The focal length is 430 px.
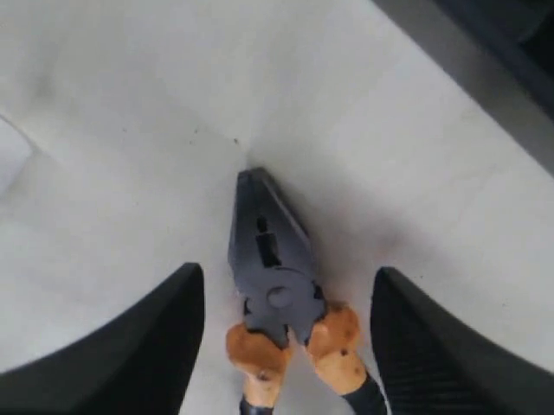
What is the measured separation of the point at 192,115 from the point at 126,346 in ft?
0.22

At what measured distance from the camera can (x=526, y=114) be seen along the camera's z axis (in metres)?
0.10

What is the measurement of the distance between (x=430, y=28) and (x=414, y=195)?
0.05 metres

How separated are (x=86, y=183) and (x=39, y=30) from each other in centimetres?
4.4

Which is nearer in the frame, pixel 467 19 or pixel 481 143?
pixel 467 19

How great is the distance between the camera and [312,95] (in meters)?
0.12

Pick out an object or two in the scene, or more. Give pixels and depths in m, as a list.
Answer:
- pliers [272,259]: 0.129 m

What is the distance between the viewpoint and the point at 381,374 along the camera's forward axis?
0.11 m

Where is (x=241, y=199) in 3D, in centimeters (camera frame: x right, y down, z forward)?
(-1.0, 0.3, 12.1)

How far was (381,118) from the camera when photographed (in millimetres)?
119

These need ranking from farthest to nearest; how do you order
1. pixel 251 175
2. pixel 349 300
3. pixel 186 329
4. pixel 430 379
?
pixel 349 300 → pixel 251 175 → pixel 186 329 → pixel 430 379

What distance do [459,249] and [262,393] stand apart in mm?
81

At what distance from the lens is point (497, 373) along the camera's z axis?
0.07m

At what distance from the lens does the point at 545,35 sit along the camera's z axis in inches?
4.03

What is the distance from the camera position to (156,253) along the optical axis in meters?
0.14

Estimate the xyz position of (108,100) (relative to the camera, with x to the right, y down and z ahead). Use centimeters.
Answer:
(-4.6, -2.5, 11.7)

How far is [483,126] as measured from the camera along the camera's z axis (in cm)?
12.0

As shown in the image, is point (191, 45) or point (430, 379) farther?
point (191, 45)
